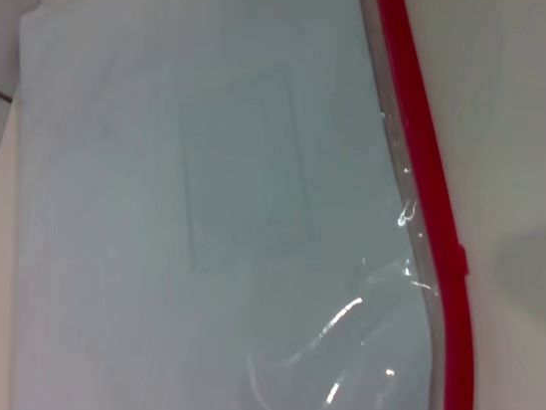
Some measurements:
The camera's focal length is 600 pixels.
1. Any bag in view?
Yes
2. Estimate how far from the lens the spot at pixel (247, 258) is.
0.272 m
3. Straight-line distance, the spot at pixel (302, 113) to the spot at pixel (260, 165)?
0.031 m
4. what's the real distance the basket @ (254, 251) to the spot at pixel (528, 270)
I'd need a view that shows the basket, and this one doesn't.
